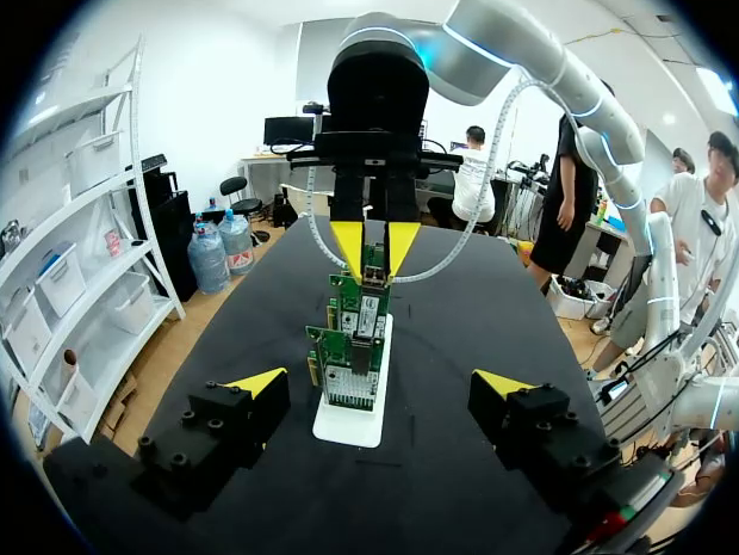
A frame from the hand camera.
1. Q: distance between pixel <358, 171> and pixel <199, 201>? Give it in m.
Approximately 2.31 meters.
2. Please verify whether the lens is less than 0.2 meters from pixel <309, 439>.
Nope.
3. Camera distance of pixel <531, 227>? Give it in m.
Approximately 2.00 meters.
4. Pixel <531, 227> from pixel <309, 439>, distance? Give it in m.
Approximately 2.48 meters.
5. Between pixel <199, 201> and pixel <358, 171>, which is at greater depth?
Pixel <199, 201>.
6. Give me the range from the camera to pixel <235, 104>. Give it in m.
Approximately 1.87 meters.
